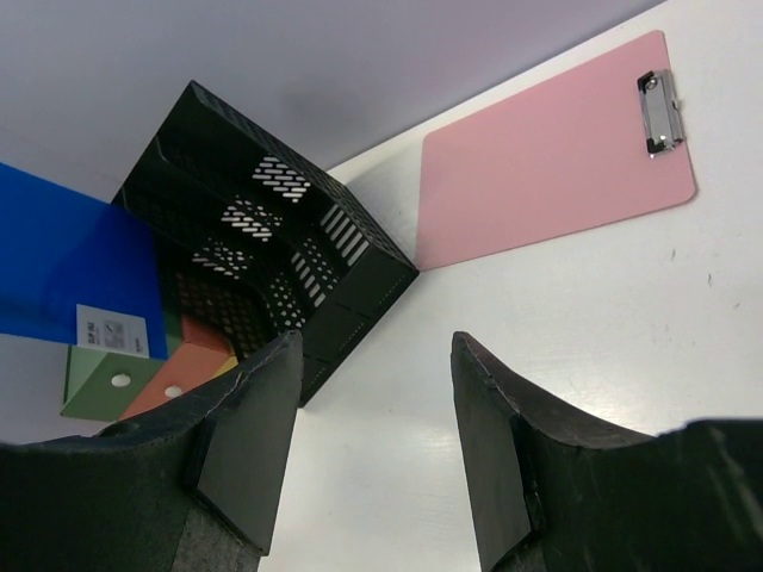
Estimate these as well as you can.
Prompt: Would a rightward sideways sweep of the gripper, in the camera's view, be the direction that could clip the metal clip?
Response: yes

Prompt: Seen from the wrist camera, if a straight sideways move brings the gripper against the metal clip, which side of the metal clip, left or right, stays untouched?
Response: right

Prompt: Would the centre of the photo get closer to the pink clipboard seen at (x=550, y=163) if the pink clipboard seen at (x=550, y=163) were nudged slightly leftward?
Response: yes

